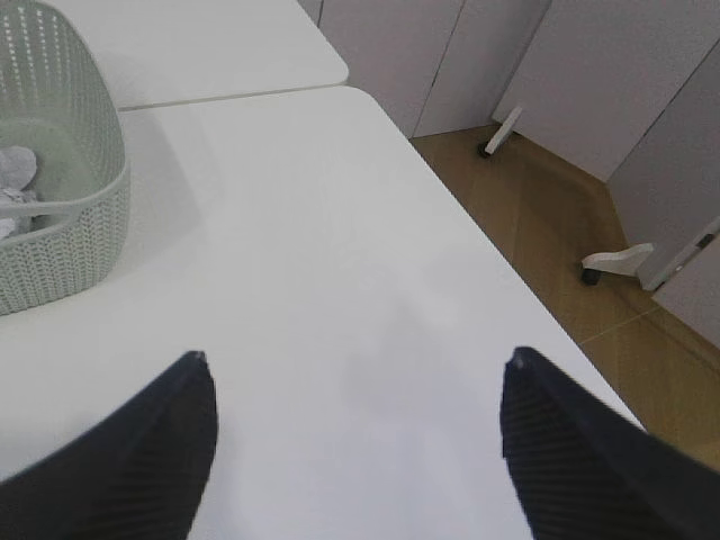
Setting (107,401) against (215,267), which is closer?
(107,401)

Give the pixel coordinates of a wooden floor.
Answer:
(541, 246)

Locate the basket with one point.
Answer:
(56, 225)

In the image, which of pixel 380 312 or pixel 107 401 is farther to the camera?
pixel 380 312

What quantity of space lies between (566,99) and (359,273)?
4.503 ft

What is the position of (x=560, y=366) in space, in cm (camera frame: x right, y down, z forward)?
(14.1, 8.4, 39.4)

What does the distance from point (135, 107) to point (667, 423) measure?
48.62 inches

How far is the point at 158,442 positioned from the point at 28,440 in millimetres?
255

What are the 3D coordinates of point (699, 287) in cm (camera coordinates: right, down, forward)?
(80.7, 9.4, 133.5)

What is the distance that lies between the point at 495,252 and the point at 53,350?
0.32 metres

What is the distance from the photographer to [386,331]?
1.252 feet

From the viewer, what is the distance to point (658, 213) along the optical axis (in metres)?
1.41

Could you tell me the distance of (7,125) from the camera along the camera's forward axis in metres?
0.42

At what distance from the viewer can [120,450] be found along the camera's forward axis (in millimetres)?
79

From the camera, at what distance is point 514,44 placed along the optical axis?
1.60 m

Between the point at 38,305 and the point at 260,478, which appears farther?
the point at 38,305

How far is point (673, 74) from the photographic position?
1348 millimetres

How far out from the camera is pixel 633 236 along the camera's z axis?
149.2 cm

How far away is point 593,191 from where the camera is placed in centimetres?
170.3
